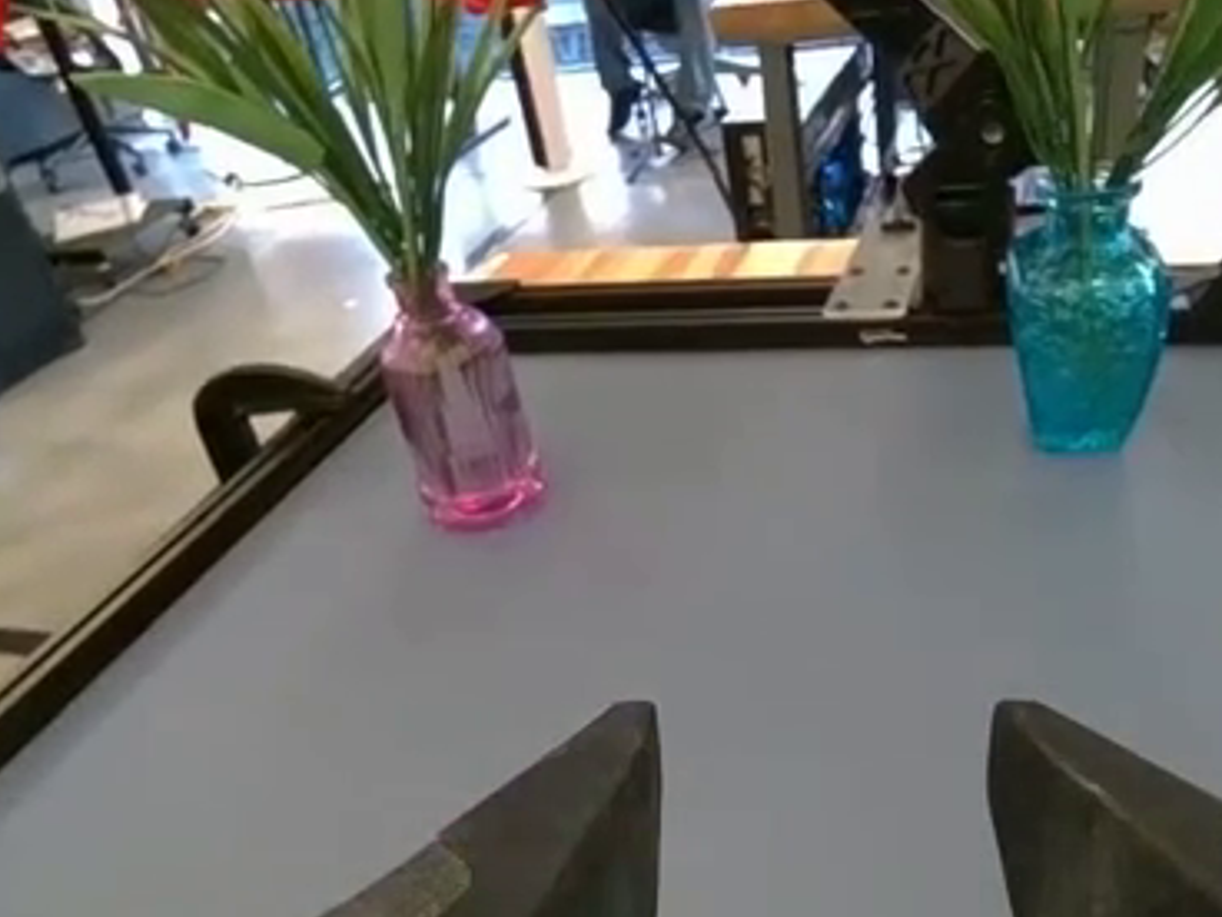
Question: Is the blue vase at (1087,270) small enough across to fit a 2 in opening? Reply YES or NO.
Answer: NO

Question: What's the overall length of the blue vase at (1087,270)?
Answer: 4.8 in

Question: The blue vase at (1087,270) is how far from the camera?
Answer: 18.6 in

